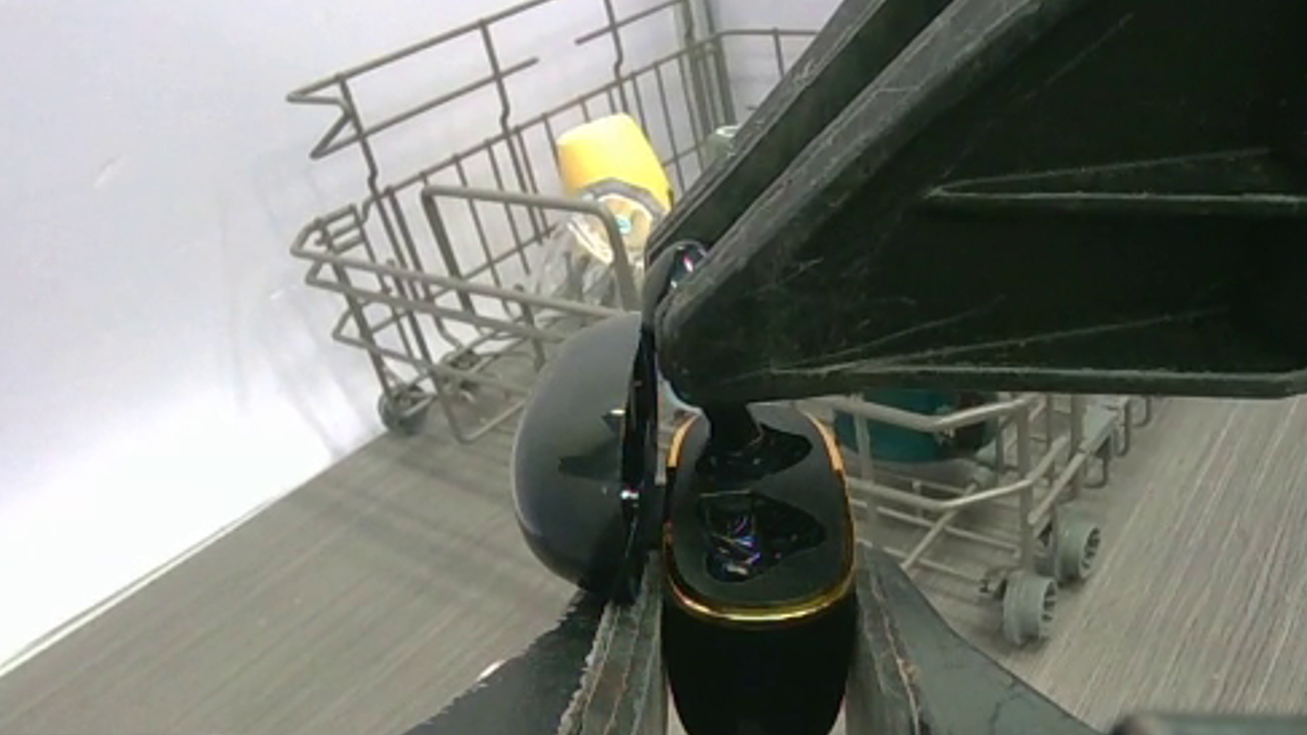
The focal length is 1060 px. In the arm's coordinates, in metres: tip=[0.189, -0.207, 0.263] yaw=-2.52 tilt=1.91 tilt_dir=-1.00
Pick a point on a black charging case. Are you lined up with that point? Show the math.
Black charging case: at (758, 655)
Going straight down, the gripper lands at: (760, 569)
Gap right in the picture ≈ 0.003 m
Gap up in the picture ≈ -0.034 m
Picture right, in the arm's axes = (cos(yaw), sin(yaw)) = (cos(-2.52), sin(-2.52)) = (-0.813, -0.582)
Picture up, in the arm's axes = (-sin(yaw), cos(yaw)) = (0.582, -0.813)
Move = gap right × picture right + gap up × picture up = 0.003 × (-0.813, -0.582) + (-0.034) × (0.582, -0.813) = (-0.022, 0.026) m
Target = tip + move = (0.189, -0.207) + (-0.022, 0.026) = (0.167, -0.181) m
Length of the move = √((-0.022)² + 0.026²) = 0.034 m
Lined up (within 0.02 m)? 0.034 ≥ 0.02, so no
